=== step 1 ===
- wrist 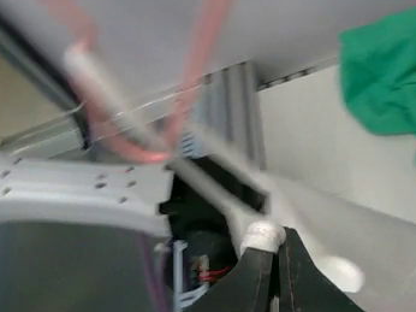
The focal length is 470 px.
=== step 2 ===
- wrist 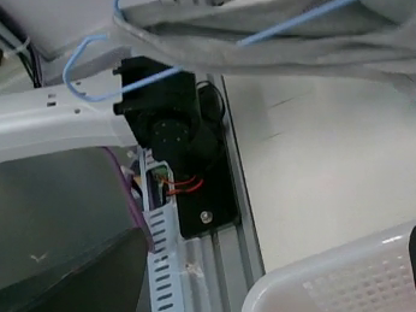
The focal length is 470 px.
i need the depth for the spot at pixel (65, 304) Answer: 10.0 cm
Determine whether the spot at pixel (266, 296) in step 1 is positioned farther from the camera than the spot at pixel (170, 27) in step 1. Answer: No
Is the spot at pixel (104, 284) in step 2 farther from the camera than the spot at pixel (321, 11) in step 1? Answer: No
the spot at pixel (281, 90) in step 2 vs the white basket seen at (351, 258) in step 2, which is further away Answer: The spot at pixel (281, 90) in step 2
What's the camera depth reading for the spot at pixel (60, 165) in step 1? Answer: 47.6 cm
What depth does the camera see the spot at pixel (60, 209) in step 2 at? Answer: 63.7 cm
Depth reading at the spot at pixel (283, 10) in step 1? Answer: 67.0 cm
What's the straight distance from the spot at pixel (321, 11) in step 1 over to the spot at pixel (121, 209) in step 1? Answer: 41.6 cm
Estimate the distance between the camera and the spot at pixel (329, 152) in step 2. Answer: 49.7 cm
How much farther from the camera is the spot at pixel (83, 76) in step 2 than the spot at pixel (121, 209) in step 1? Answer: 30.4 cm
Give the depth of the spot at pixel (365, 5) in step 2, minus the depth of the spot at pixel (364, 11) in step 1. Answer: -32.9 cm
